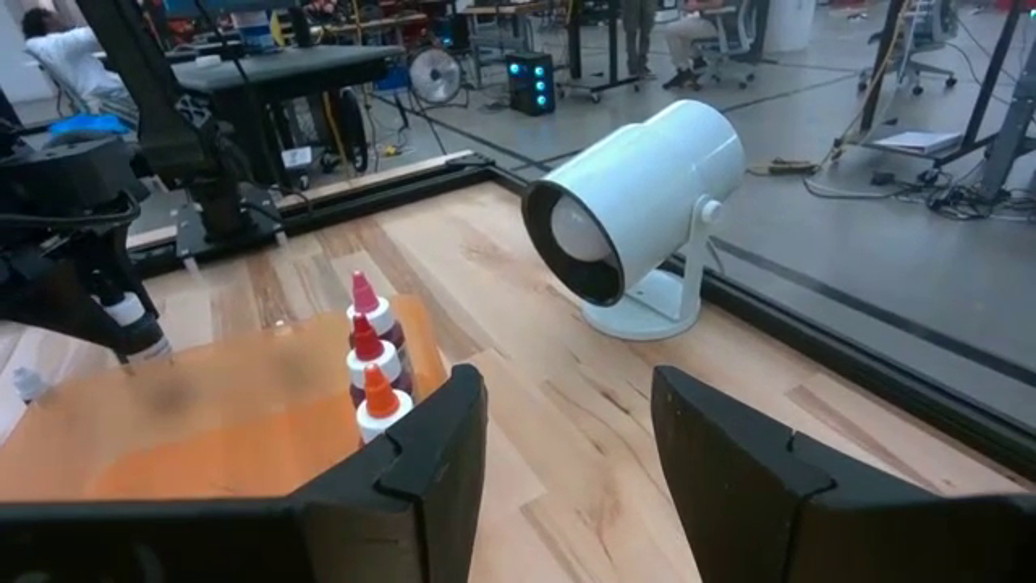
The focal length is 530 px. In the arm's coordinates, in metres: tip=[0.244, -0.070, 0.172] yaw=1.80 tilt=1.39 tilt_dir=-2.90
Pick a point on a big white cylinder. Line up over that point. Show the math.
Big white cylinder: at (638, 211)
Spot straight below the gripper: below the image
Offset right in the image ≈ 0.066 m
Offset up in the image ≈ 0.249 m
Image right, in the arm's axes = (cos(yaw), sin(yaw)) = (cos(1.80), sin(1.80)) = (-0.227, 0.974)
Image up, in the arm's axes = (-sin(yaw), cos(yaw)) = (-0.974, -0.227)
Move = offset right × image right + offset up × image up = 0.066 × (-0.227, 0.974) + 0.249 × (-0.974, -0.227) = (-0.258, 0.008) m
Target = tip + move = (0.244, -0.070) + (-0.258, 0.008) = (-0.014, -0.062) m
Length of the move = √((-0.258)² + 0.008²) = 0.258 m
Lined up before moving (within 0.02 m)? 0.258 ≥ 0.02, so no
